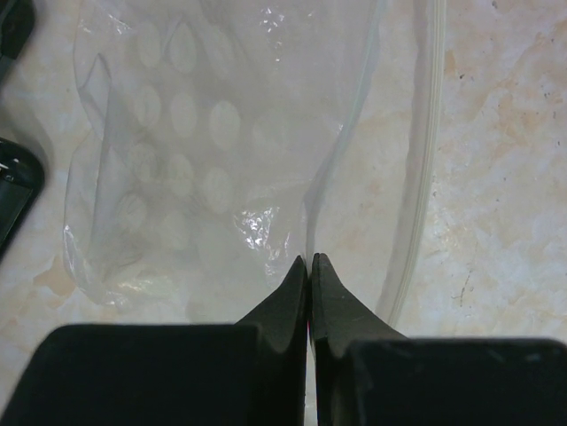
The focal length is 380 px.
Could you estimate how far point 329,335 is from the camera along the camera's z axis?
7.4cm

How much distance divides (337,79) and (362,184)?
0.084 m

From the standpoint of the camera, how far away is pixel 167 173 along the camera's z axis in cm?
30.3

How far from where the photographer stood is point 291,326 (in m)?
0.081

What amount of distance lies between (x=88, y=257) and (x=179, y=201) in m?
0.085

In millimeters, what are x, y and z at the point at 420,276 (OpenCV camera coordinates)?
(115, 53, 314)

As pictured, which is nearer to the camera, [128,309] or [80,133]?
[80,133]

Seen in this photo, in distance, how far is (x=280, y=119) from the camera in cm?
30.0

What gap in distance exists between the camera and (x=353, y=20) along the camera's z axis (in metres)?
0.287

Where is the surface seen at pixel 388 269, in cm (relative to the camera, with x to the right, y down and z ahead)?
(8.8, 4.7, 31.4)

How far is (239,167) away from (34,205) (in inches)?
6.31

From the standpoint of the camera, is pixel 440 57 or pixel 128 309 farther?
pixel 128 309

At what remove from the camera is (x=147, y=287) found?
32.1 cm

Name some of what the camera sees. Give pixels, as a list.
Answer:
- clear zip-top bag [189, 160]

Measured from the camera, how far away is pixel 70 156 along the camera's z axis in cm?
30.4

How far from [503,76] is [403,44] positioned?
0.086m

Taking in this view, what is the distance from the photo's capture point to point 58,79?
296 mm
